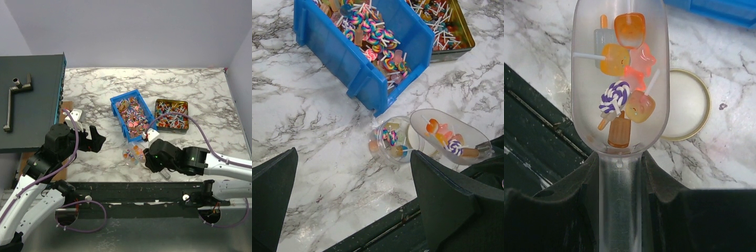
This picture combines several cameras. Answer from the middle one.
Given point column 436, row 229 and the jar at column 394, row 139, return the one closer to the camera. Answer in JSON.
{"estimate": "point column 436, row 229"}
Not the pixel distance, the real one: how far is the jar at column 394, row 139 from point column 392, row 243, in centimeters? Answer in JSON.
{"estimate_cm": 19}
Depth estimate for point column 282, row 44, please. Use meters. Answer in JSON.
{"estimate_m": 0.37}
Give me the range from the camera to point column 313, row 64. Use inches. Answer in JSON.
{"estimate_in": 15}
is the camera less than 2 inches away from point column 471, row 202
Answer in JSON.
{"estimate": false}
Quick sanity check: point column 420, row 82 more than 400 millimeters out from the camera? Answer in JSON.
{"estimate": true}
